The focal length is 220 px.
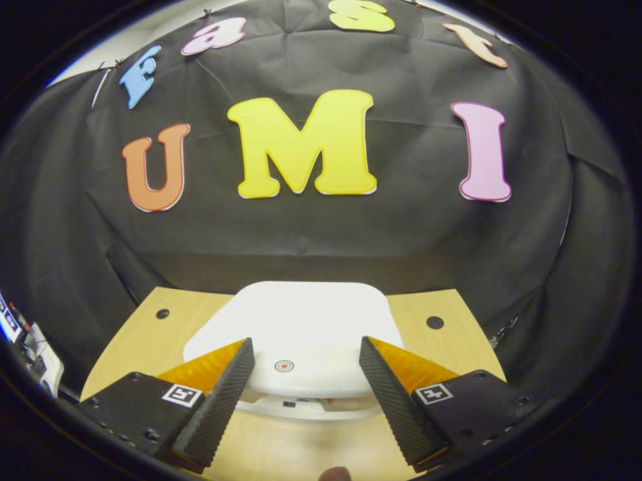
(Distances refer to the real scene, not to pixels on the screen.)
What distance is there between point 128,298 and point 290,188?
0.987 m

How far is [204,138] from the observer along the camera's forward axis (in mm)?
467

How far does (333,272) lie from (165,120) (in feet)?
2.450

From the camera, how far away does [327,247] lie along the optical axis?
0.567 metres

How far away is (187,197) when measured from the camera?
53.4cm

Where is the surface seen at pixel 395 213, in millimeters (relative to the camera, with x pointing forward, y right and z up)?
(509, 182, 76)

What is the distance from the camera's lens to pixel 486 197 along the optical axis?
425mm

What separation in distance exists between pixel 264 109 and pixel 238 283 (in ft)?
1.896

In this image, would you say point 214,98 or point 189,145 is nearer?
point 214,98

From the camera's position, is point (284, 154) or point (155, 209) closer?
point (284, 154)

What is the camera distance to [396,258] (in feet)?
1.847

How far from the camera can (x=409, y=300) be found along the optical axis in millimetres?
621

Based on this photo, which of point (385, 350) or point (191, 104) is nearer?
point (385, 350)

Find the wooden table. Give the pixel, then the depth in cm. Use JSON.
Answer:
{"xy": [448, 307], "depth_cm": 56.8}

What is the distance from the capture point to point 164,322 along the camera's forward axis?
1.660 ft

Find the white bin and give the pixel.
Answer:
[305,337]

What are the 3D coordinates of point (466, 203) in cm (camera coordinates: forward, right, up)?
(45.7, 37.2, 11.0)

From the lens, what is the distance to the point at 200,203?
21.33 inches

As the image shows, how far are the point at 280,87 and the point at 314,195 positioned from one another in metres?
0.337
